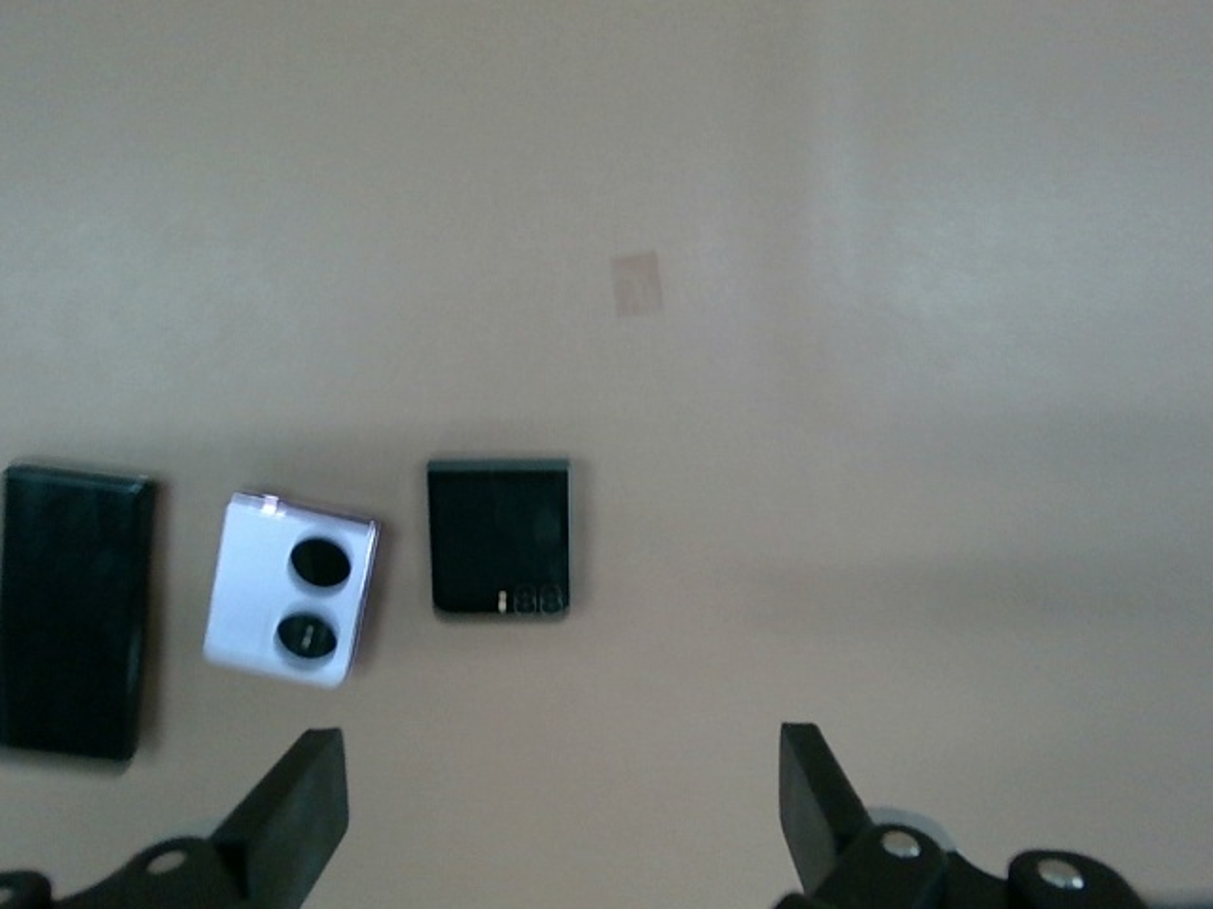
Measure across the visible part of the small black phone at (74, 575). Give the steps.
Physical size ≈ 15.3 cm
Edges: (64, 753), (80, 471)
Size in the image = √((80 - 64)² + (753 - 471)²) = 282 px
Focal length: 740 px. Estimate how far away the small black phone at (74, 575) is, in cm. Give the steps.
Depth = focal length × physical size / size in the image = 740 × 15.3 / 282 = 40.1 cm
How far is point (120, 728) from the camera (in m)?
0.386
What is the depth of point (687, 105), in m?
0.354
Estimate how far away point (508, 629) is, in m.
0.392
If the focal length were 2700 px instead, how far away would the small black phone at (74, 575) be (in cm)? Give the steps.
Depth = focal length × physical size / size in the image = 2700 × 15.3 / 282 = 146.5 cm
